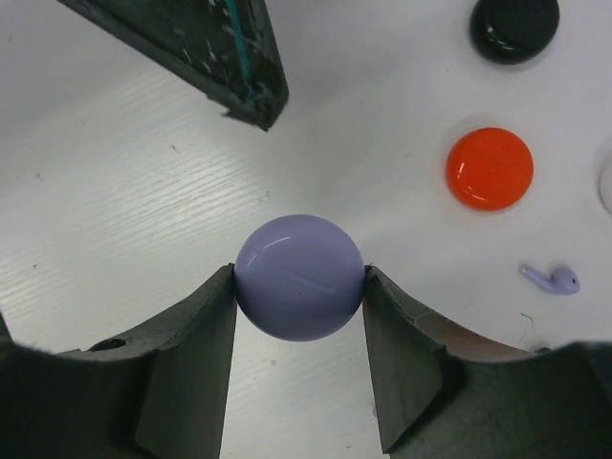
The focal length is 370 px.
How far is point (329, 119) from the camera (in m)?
0.234
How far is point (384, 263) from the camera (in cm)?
23.1
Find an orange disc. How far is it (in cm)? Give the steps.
Pixel: (490, 163)
Endpoints: (446, 169), (533, 169)
Apparent size = 533 - 446 = 87 px
Real size ≈ 4.8 cm
Distance = focal length * real size / apparent size = 370 * 4.8 / 87 = 20.4 cm
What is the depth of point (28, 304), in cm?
23.8
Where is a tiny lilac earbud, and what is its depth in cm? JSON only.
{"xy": [564, 282], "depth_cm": 21.7}
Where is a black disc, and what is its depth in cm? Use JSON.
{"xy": [511, 31], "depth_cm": 21.3}
